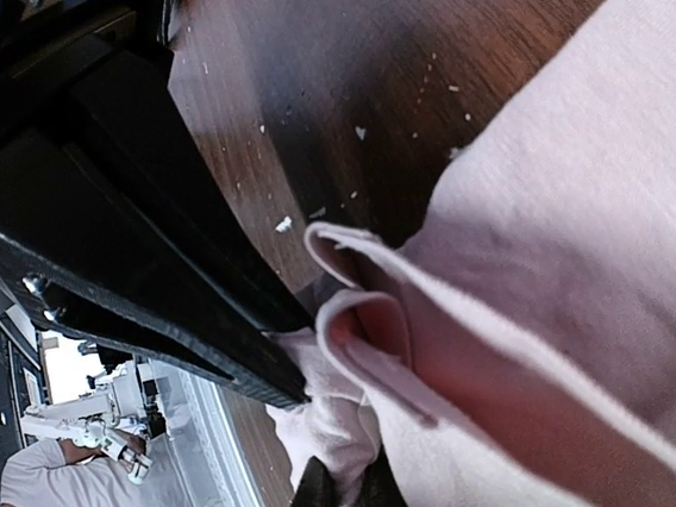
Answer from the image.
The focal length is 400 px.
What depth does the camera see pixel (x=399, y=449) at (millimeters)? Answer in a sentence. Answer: Pixel (x=399, y=449) lies at roughly 71mm from the camera.
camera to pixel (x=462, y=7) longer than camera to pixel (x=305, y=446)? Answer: Nope.
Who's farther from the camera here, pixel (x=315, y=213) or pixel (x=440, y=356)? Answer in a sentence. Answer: Depth comparison of pixel (x=315, y=213) and pixel (x=440, y=356): the farther is pixel (x=315, y=213).
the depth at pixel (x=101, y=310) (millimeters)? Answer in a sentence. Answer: Pixel (x=101, y=310) has a depth from the camera of 89mm.
